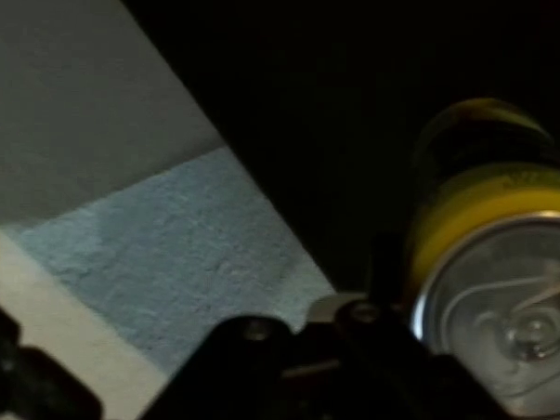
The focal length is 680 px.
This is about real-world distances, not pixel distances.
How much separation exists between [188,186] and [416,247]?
0.175m

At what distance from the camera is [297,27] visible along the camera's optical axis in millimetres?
277

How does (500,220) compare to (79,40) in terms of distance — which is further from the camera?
(79,40)

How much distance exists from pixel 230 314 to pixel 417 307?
0.631ft

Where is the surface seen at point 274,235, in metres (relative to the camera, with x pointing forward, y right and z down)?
(0.310, -0.002, 0.011)

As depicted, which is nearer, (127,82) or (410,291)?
(410,291)

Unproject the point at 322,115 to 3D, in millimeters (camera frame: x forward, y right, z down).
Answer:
(286, 18, -40)

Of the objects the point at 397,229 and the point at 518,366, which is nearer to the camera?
the point at 518,366

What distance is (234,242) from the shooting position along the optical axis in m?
0.313

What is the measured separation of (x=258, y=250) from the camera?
12.32 inches

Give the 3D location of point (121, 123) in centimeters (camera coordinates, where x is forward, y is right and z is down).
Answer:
(30.3, -6.5, -3.7)

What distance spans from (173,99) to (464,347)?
191 mm

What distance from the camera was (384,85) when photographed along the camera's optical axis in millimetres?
274

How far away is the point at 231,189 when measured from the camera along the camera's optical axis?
30.7 centimetres

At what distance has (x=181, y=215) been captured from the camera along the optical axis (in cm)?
31.2

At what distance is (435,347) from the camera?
0.142 m

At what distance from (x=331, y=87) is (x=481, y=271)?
157 millimetres

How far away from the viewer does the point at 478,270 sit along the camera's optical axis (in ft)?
0.458

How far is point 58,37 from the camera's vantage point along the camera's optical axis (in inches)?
11.63

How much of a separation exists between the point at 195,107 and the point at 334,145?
6.1 centimetres

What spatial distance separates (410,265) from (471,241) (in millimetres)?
15
